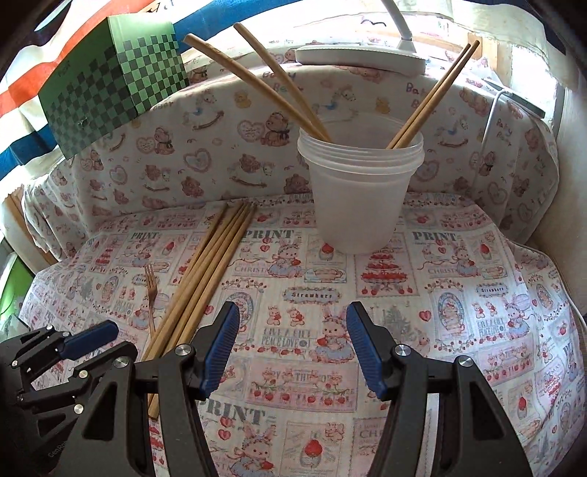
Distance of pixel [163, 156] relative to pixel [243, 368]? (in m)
0.242 m.

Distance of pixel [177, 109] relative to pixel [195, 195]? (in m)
0.117 m.

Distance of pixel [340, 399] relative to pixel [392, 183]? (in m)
0.147 m.

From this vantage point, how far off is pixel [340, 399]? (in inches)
4.7 in.

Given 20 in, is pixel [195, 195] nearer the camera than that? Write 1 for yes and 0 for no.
1

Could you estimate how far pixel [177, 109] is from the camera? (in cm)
17.8 cm.

